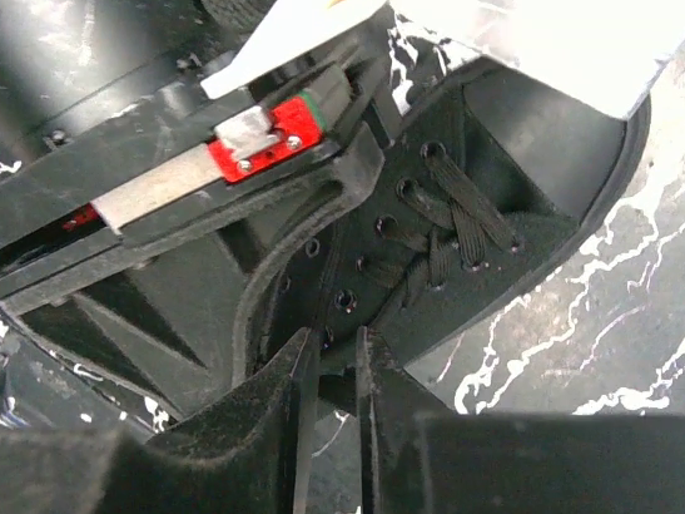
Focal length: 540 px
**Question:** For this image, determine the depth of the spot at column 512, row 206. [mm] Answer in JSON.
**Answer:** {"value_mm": 196}

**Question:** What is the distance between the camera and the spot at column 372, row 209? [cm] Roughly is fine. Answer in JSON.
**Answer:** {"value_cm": 21}

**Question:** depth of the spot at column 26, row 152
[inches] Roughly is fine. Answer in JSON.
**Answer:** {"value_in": 4}

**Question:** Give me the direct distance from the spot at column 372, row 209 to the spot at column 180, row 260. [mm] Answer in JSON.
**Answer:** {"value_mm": 96}

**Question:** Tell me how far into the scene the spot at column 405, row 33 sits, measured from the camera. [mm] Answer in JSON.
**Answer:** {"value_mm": 228}

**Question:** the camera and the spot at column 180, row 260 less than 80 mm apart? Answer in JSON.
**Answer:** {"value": false}

